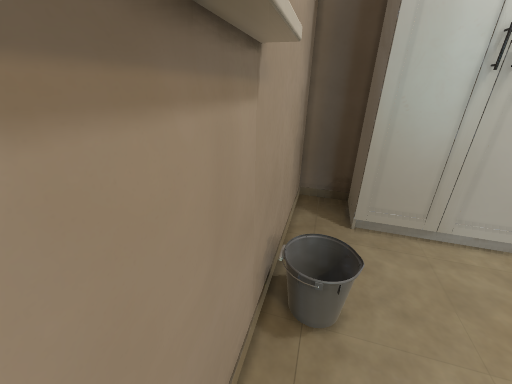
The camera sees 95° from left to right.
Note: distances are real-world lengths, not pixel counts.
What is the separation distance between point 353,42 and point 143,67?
5.590 feet

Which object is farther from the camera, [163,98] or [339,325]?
[339,325]

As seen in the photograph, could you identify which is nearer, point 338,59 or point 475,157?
point 475,157

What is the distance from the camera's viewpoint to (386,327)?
35.47 inches

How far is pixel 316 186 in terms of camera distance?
6.396ft

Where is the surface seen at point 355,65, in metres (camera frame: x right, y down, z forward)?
(0.655, -0.832, 1.553)

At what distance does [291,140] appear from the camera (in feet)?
3.914

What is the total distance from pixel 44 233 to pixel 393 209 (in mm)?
1565

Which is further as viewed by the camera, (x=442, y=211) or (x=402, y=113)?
(x=442, y=211)

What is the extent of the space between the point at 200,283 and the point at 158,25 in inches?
14.10

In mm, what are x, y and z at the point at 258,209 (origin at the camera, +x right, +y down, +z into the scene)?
(8, 53, 720)

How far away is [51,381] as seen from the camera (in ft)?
0.574

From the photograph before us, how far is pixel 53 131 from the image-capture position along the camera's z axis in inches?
6.05

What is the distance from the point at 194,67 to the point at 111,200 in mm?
193

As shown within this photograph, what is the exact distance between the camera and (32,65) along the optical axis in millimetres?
138

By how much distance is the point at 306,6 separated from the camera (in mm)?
1071

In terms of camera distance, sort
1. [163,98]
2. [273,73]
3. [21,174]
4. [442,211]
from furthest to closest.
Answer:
[442,211]
[273,73]
[163,98]
[21,174]

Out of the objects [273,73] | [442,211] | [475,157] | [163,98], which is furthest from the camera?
[442,211]

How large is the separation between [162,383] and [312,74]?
1786 mm

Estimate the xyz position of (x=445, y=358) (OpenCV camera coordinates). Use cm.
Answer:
(64.3, 56.5, 80.1)

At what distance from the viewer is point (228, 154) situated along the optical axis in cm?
43.8

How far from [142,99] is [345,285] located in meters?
0.795

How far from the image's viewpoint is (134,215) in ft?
0.762
